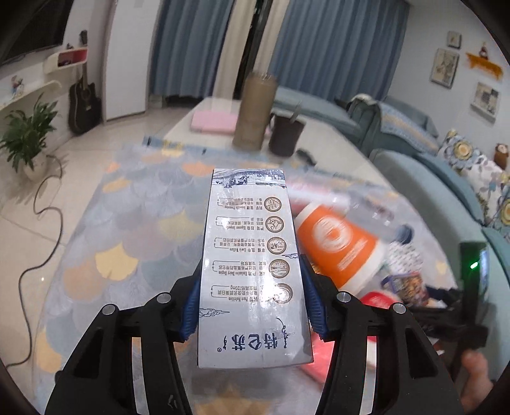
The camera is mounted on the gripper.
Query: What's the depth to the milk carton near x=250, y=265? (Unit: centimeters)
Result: 10.1 centimeters.
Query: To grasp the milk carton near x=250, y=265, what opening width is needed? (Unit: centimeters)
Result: 5.3 centimeters.
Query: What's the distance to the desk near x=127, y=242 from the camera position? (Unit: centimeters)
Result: 19.5 centimeters.
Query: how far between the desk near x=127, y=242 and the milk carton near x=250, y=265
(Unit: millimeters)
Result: 176 millimeters.
